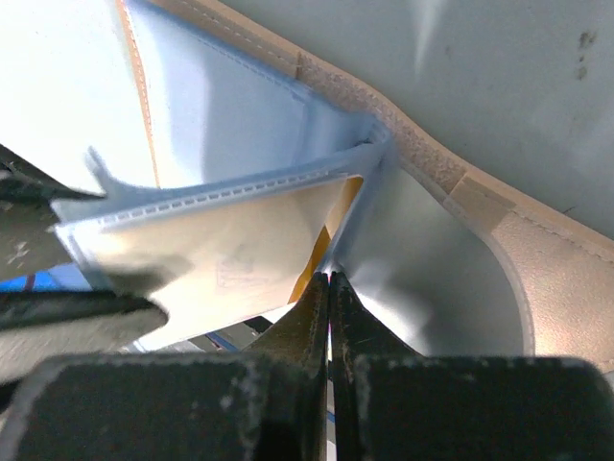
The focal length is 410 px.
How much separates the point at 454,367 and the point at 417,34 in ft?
0.212

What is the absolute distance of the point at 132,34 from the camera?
12.5 cm

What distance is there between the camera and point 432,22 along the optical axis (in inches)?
2.87

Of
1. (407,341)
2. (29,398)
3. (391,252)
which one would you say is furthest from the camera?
(407,341)

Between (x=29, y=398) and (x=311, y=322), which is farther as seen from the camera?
(x=311, y=322)

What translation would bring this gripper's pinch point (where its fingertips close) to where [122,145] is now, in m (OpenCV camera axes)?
(-0.088, -0.054, 0.033)

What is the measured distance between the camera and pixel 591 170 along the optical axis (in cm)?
7.3

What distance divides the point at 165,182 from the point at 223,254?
89 mm

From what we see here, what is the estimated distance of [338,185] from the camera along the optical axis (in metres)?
0.097

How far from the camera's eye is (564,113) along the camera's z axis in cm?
7.0

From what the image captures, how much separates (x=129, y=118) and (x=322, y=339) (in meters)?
0.122

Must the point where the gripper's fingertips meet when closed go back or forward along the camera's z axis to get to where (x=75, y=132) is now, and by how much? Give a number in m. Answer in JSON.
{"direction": "forward", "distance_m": 0.055}

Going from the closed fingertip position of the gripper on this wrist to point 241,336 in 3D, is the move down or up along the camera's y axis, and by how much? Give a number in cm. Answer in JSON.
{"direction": "down", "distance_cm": 5.1}

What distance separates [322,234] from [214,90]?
5.1 cm

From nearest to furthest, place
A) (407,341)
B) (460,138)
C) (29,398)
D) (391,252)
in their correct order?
(29,398), (460,138), (391,252), (407,341)

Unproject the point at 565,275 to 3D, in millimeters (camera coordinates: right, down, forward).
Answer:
(60, 10, 92)

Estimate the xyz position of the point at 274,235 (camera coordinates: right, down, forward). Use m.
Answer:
(-0.008, 0.001, 0.105)

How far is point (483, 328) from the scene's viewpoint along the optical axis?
11.2 centimetres

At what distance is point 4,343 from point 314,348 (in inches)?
2.12

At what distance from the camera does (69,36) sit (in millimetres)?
148

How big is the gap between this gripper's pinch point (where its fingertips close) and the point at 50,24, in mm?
133

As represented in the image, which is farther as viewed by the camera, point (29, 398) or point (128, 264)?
point (128, 264)

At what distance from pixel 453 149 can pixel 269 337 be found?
0.186 feet

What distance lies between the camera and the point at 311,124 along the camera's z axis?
0.102 metres

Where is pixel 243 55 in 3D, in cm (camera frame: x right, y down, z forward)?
(-1.6, -4.4, 10.4)

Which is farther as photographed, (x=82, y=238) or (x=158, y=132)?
(x=158, y=132)

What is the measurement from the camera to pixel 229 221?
0.305 feet
